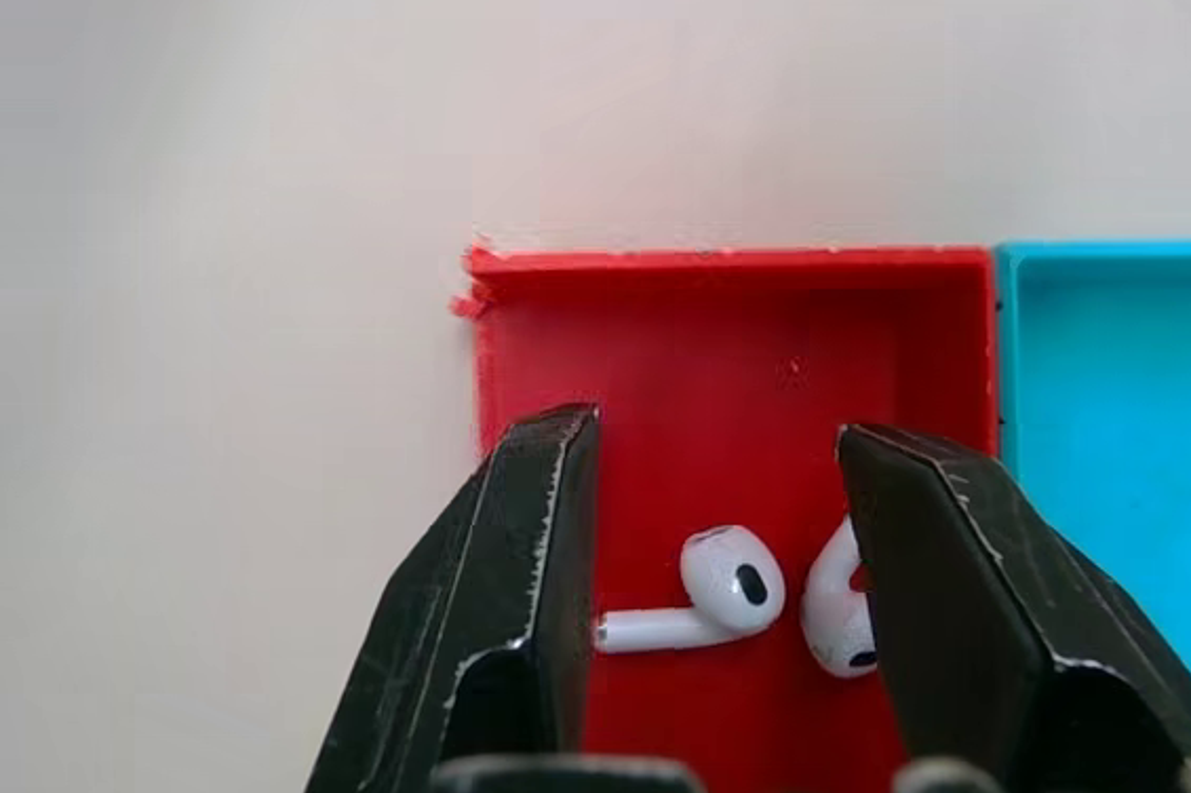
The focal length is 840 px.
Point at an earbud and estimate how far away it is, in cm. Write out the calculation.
Position in the image: (835, 621)
Edges: (823, 551), (845, 676)
Span in pixels = √((845 − 823)² + (676 − 551)²) = 127 px
True span ≈ 2.2 cm
Depth = focal length × true span / span in pixels = 840 × 2.2 / 127 = 14.6 cm
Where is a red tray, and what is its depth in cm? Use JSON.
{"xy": [724, 363], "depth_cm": 14.8}
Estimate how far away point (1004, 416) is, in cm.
12.7
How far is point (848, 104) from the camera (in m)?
0.152
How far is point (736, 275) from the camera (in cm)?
12.5
